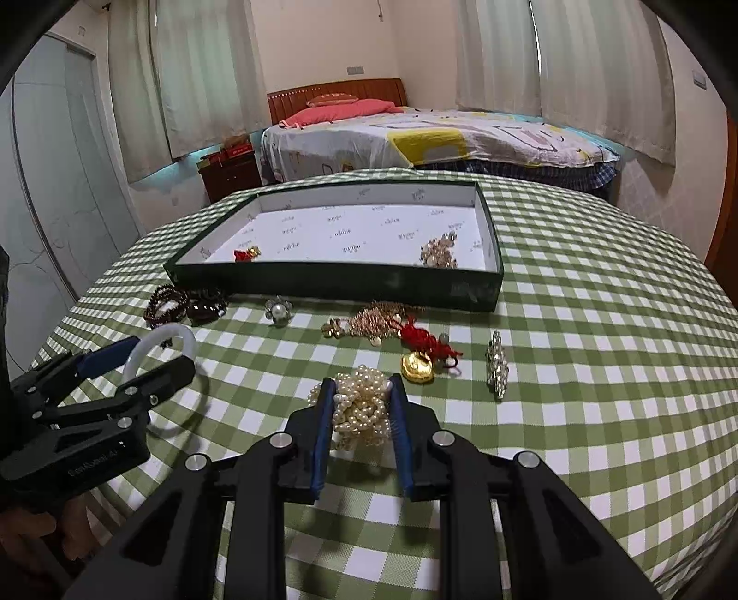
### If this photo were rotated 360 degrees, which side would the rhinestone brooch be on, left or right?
Right

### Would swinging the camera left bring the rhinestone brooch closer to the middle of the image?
No

